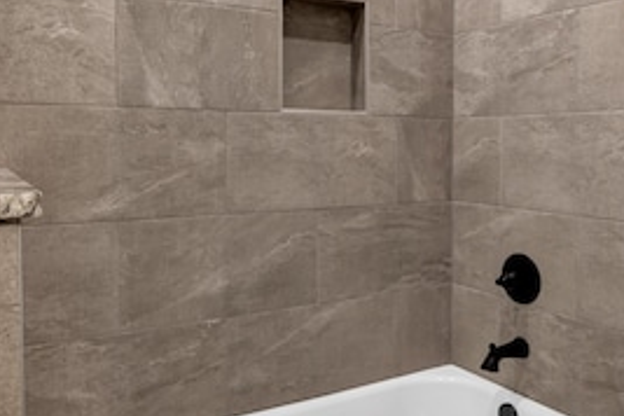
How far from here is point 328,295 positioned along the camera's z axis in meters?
2.16

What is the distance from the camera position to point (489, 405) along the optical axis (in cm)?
221

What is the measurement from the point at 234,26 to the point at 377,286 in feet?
3.24

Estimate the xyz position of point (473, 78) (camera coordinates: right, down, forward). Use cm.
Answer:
(57, -46, 221)

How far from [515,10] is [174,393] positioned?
158 centimetres

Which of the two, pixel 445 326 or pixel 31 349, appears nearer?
pixel 31 349

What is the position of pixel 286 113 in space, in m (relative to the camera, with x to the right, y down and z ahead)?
(-0.07, -0.30, 2.01)

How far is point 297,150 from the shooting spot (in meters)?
2.04

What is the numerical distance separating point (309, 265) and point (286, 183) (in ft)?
0.91

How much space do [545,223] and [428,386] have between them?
73 centimetres

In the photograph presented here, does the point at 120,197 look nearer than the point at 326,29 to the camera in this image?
Yes

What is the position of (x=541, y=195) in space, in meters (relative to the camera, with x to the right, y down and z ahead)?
(0.73, -0.05, 2.00)

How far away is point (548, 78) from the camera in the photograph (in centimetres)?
194

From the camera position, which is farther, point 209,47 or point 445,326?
point 445,326

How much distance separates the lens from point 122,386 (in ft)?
6.15

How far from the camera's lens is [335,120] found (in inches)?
82.1

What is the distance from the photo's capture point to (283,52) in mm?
2051

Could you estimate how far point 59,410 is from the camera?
180cm

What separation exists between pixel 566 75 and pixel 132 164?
1295mm

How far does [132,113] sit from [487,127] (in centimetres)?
116

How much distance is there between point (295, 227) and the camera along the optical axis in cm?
207
